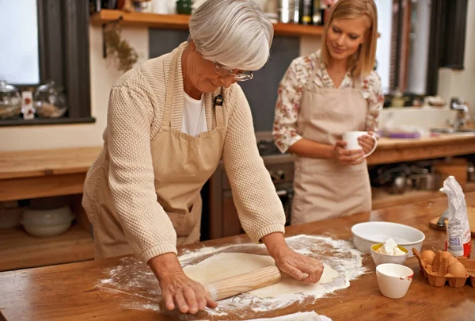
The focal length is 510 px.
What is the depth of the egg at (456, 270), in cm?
131.2
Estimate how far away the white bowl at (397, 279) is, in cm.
123.5
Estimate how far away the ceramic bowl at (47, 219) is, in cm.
268.6
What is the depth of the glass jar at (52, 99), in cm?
297.5
